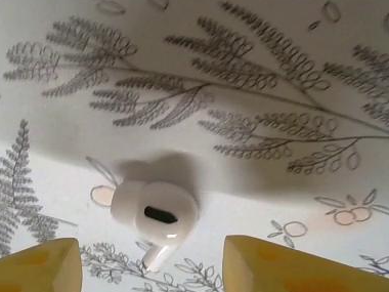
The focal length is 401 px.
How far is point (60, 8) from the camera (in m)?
0.087
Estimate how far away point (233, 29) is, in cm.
8.3
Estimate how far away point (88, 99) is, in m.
0.098
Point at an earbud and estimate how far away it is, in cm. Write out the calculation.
Position in the image: (152, 210)
Opposite edges: (117, 187), (181, 243)
Apparent span = √((181 − 117)² + (243 − 187)²) = 85 px
Physical span ≈ 2.3 cm
Distance from the camera = focal length × physical span / apparent span = 401 × 2.3 / 85 = 10.9 cm
